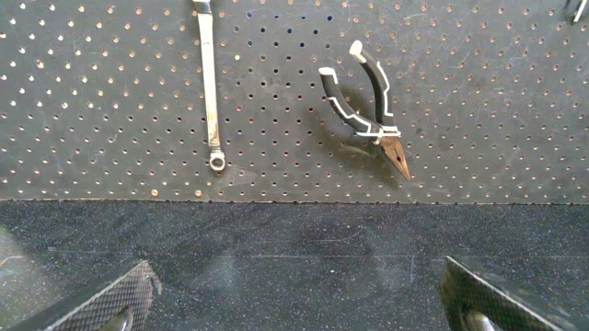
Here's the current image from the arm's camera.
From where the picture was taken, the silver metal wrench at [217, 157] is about 342 millimeters away.
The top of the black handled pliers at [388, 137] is 183 millimeters above the tabletop.
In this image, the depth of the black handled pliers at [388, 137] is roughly 310 millimeters.
